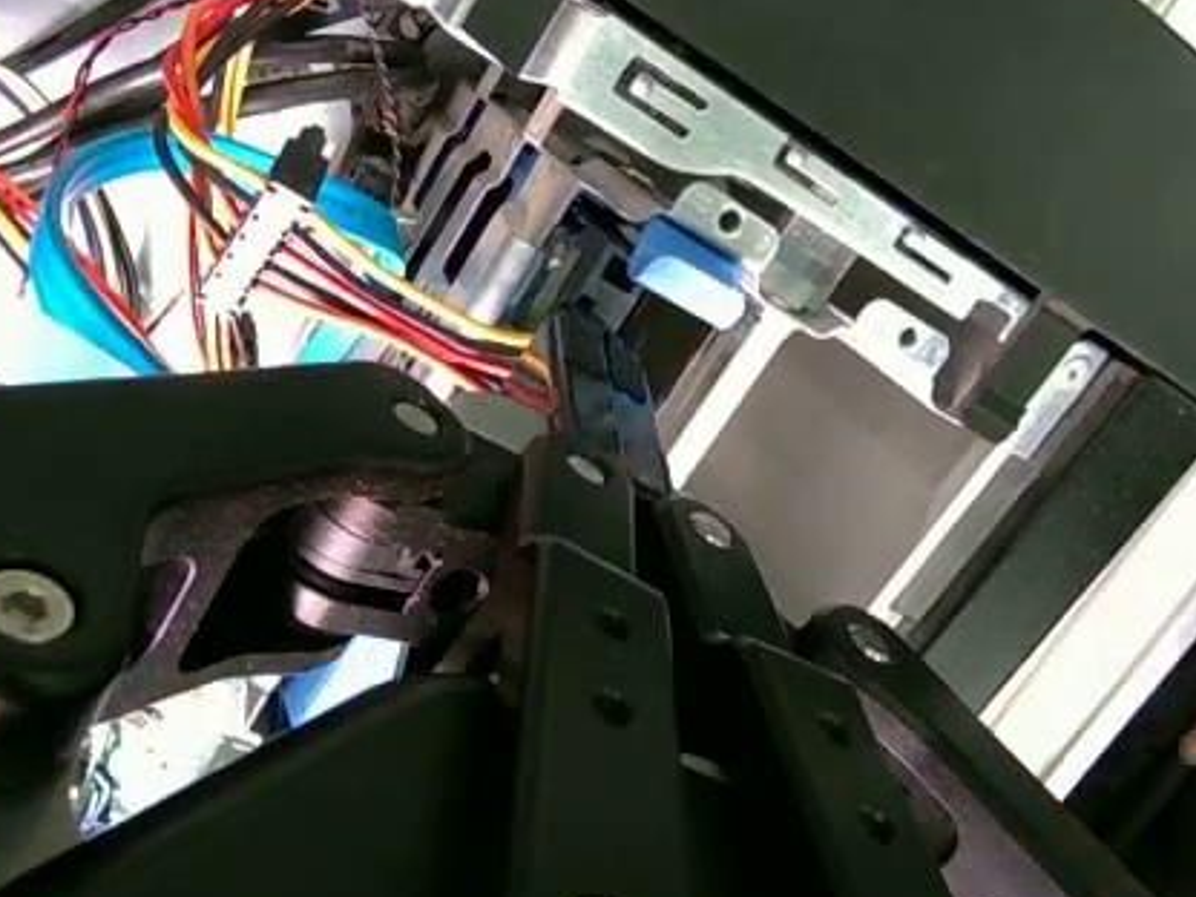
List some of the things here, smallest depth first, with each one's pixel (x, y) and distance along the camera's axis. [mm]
1. metal bracket: [895, 340]; 174 mm
2. metal bracket: [984, 498]; 178 mm
3. blue cable: [81, 168]; 227 mm

